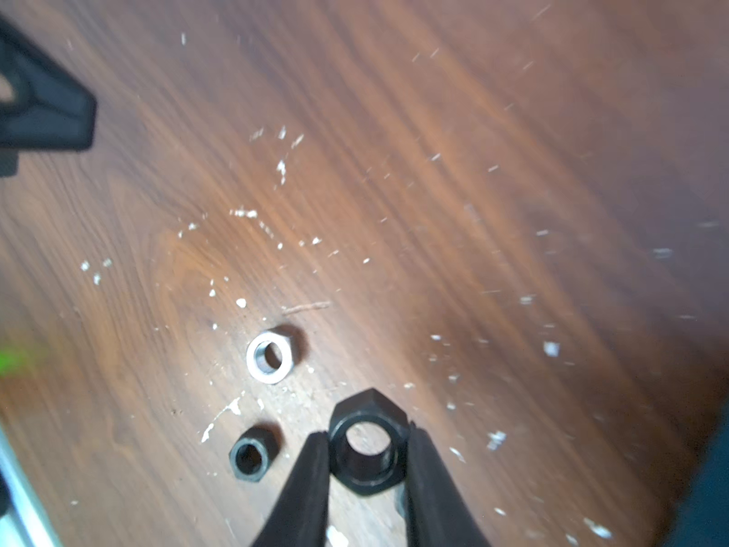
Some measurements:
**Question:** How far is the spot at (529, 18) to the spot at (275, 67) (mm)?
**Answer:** ~150 millimeters

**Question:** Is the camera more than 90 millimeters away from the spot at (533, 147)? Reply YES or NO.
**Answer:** YES

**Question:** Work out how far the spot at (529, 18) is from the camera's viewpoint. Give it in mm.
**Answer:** ~177 millimeters

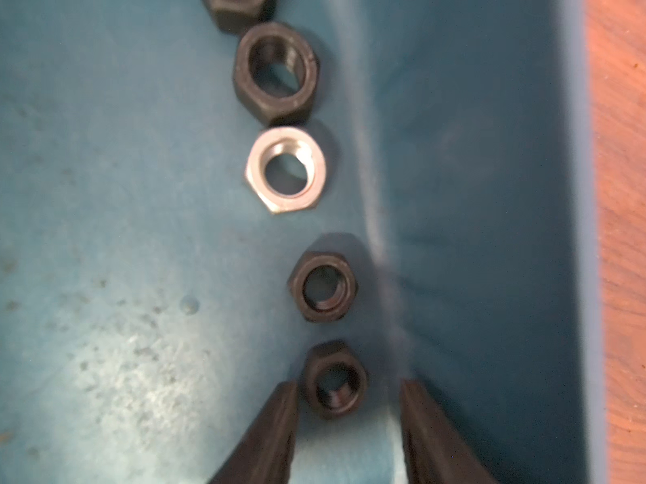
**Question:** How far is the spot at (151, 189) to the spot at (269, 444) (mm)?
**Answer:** ~80 millimeters

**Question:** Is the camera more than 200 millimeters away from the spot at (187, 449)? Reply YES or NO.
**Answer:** NO

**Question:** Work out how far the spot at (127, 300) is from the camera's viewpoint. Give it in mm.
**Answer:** ~92 millimeters

